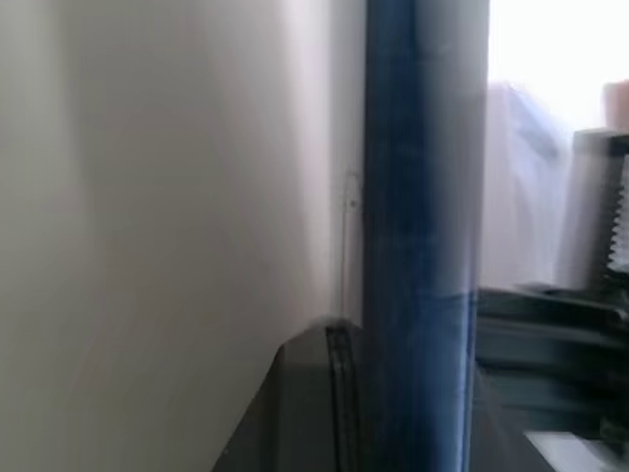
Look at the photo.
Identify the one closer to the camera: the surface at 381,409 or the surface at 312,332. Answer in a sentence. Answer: Looking at the surface at 381,409 and the surface at 312,332, the camera sits closer to the surface at 381,409.
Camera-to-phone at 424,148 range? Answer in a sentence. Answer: The estimated depth of the phone at 424,148 from the camera is 58mm.
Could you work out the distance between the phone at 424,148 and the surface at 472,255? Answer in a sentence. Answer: Between the phone at 424,148 and the surface at 472,255, the distance is 11mm.
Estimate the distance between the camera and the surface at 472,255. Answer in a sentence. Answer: Along the camera's viewing axis, the surface at 472,255 is 60mm out.
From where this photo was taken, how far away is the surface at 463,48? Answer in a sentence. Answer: The photo places the surface at 463,48 at a depth of 60mm.
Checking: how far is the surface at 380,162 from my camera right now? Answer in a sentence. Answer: The surface at 380,162 sits 57mm from the camera.
